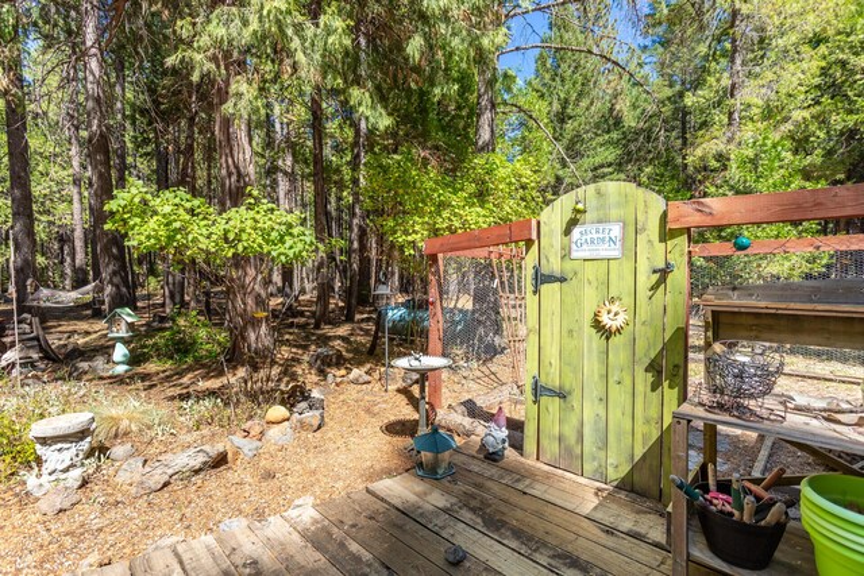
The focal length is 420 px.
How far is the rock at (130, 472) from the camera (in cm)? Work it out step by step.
Opposite edges: (139, 456), (122, 484)
Actual span ≈ 27.3 cm
Span in pixels = √((139 − 122)² + (484 − 456)²) = 33 px
Distance = focal length × actual span ÷ span in pixels = 420 × 27.3 ÷ 33 = 347.5 cm
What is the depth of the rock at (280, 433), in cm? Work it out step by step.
Opposite edges: (264, 433), (294, 433)
Actual span ≈ 30.5 cm
Span in pixels = 294 − 264 = 30 px
Distance = focal length × actual span ÷ span in pixels = 420 × 30.5 ÷ 30 = 427.0 cm
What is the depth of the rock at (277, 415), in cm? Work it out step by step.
Opposite edges: (264, 415), (290, 415)
Actual span ≈ 28.5 cm
Span in pixels = 290 − 264 = 26 px
Distance = focal length × actual span ÷ span in pixels = 420 × 28.5 ÷ 26 = 460.4 cm
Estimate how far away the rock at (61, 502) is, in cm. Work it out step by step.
Opposite edges: (37, 507), (78, 492)
Actual span ≈ 32.8 cm
Span in pixels = √((78 − 37)² + (507 − 492)²) = 44 px
Distance = focal length × actual span ÷ span in pixels = 420 × 32.8 ÷ 44 = 313.1 cm
